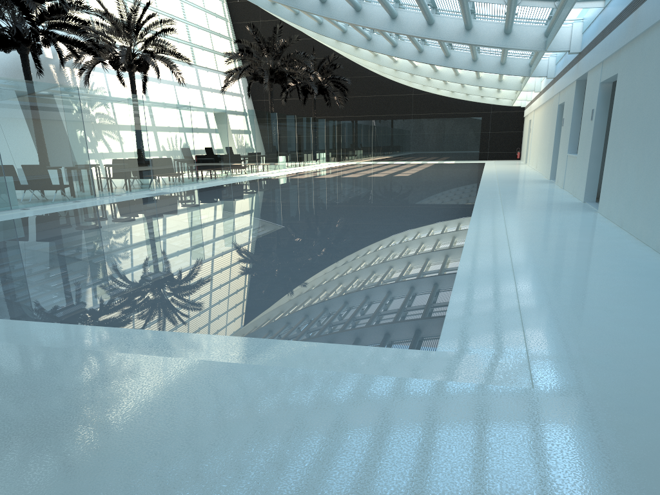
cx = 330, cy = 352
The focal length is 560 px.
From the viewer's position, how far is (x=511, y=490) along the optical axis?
6.94 feet

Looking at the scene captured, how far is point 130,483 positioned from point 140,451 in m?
0.25

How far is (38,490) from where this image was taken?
7.13ft

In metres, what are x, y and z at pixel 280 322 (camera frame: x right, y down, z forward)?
(-0.38, -0.23, 4.31)

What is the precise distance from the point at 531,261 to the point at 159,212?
822 centimetres

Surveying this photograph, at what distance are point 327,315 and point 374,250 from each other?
9.55 ft

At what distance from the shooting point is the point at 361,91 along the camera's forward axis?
3824 centimetres

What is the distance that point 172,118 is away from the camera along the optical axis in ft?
59.0

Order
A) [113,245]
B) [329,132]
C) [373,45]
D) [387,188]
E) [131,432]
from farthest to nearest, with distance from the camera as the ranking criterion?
[329,132] → [373,45] → [387,188] → [113,245] → [131,432]

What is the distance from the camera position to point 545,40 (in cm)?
1369

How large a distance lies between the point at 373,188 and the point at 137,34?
1283 cm

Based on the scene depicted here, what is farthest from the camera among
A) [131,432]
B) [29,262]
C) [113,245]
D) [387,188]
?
[387,188]

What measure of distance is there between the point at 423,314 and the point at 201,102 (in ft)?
109

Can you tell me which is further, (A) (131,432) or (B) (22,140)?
(B) (22,140)

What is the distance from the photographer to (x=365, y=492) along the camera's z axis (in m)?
2.12

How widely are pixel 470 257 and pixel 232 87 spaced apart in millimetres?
36032

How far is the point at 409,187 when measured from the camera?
16.8m

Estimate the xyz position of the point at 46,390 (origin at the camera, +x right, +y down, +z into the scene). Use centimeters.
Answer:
(-155, 21, 306)

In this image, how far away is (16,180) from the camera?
40.1 ft

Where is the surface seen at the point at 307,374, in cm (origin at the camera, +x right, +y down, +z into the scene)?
(-13, 13, 321)

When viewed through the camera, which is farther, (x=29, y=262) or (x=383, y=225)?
(x=383, y=225)

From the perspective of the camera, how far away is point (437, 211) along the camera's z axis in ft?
36.3

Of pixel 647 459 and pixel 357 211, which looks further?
pixel 357 211
